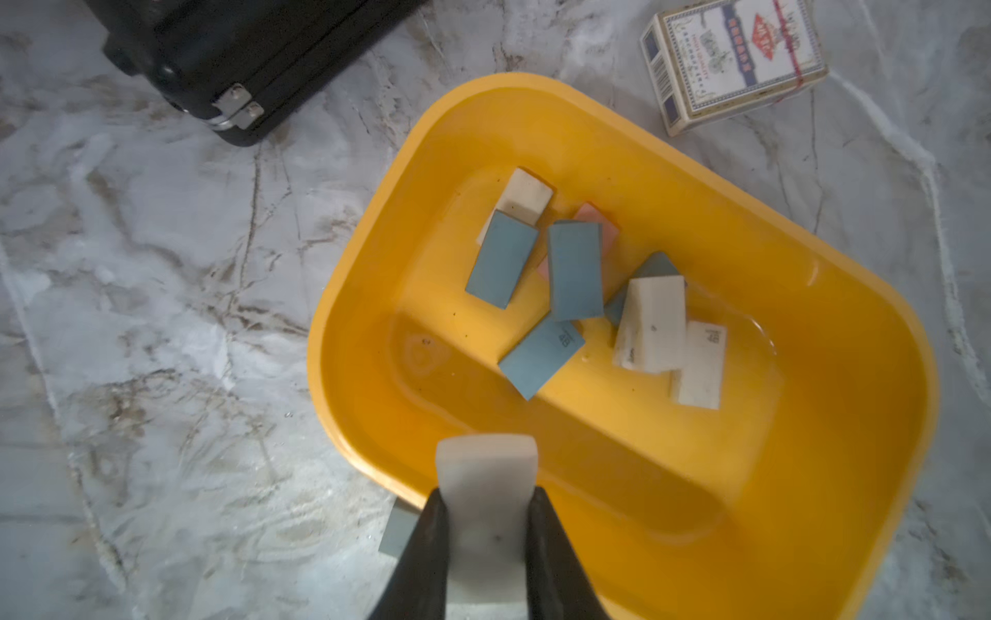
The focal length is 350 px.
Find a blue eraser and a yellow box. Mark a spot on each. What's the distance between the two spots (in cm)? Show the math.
Blue eraser: pixel (511, 237), depth ≈ 17.5 cm
Yellow box: pixel (734, 511), depth ≈ 19.5 cm
Offset in the image plane ≈ 18.8 cm
Depth offset = 19.5 − 17.5 = 2.0 cm
Distance = √(offset in the image plane² + depth offset²) = √(18.8² + 2.0²) = 18.9 cm
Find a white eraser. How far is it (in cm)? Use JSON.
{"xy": [697, 382], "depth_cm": 19.1}
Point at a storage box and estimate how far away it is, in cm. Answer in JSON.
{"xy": [731, 55], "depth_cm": 19.2}
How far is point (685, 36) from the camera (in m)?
0.192
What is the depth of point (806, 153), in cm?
21.3
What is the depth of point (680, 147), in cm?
20.9
